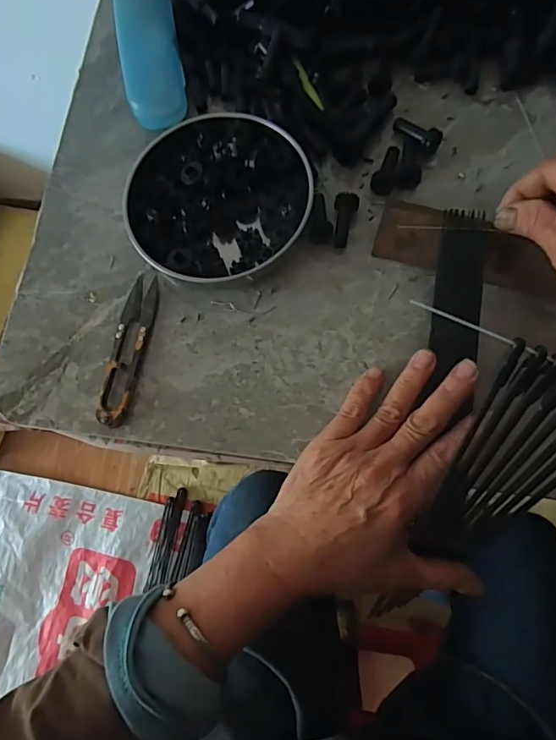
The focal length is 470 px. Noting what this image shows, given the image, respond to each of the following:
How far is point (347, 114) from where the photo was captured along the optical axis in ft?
1.268

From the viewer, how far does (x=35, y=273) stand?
38.1 centimetres

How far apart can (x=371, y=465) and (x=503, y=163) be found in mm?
259

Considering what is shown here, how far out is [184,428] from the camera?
1.099 ft

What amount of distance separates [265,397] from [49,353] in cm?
17.1

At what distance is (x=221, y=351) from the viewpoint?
0.350 metres

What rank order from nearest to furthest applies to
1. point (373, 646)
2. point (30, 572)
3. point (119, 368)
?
1. point (119, 368)
2. point (373, 646)
3. point (30, 572)

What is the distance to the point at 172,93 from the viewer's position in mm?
397

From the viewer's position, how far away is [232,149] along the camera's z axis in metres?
0.362

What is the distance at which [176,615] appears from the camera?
266 millimetres

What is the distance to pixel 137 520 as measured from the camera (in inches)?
41.89

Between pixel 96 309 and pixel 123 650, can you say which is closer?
pixel 123 650

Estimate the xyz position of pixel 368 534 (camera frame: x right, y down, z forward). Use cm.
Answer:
(5.3, 9.7, 27.7)

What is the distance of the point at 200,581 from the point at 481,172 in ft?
1.167

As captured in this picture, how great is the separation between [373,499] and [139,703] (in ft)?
0.549

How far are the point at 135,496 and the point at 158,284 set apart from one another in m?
0.852

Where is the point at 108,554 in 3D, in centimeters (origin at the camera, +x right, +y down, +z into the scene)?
(-38.6, 42.2, 105.2)

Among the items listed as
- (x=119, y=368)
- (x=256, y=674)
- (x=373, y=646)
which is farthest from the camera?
(x=373, y=646)

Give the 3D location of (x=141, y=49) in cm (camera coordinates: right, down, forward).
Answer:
(-11.3, -26.5, 40.2)

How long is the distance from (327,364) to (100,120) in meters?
0.299

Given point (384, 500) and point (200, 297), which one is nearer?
point (384, 500)

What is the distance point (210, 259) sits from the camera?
0.355 meters

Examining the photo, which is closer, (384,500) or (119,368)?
(384,500)
